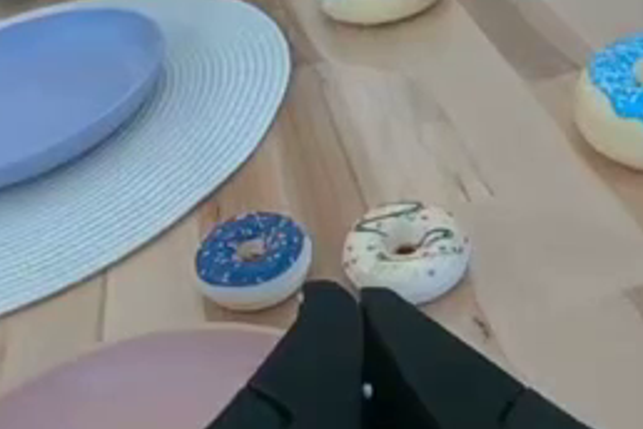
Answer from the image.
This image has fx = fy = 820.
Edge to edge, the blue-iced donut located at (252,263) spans 4.6 centimetres.
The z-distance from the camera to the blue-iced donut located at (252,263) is 32.4 centimetres.
